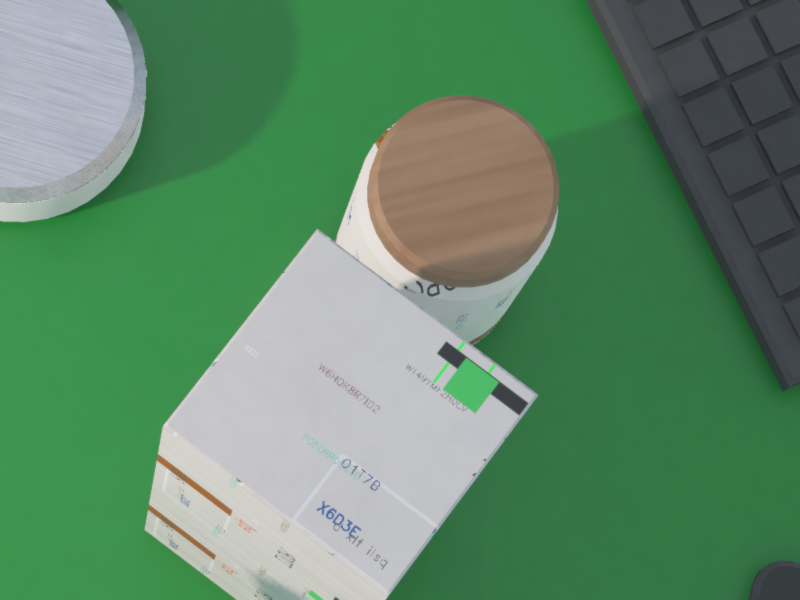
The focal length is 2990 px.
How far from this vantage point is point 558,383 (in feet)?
3.304

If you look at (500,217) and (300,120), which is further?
(300,120)

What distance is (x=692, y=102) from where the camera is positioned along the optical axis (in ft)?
3.332

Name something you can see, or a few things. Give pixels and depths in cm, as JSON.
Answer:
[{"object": "box", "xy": [327, 438], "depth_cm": 79.1}]

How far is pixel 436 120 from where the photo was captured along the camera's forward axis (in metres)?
0.901

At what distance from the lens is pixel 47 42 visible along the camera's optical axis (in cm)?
97.7

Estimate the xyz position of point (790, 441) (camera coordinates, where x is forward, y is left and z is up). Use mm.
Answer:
(1012, -132, -48)

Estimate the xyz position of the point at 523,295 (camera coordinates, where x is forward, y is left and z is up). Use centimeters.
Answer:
(101.2, -4.2, 0.2)

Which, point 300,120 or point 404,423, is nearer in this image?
point 404,423

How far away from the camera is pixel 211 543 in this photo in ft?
2.984

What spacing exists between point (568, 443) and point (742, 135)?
0.398 ft

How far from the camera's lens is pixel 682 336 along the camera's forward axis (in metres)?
1.015

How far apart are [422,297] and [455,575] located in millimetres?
119

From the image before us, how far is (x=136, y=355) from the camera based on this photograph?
994 millimetres

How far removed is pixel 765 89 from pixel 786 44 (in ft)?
0.059

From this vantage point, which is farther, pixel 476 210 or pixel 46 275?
pixel 46 275

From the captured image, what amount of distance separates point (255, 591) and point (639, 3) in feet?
0.812

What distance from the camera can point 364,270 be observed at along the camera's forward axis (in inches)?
31.59
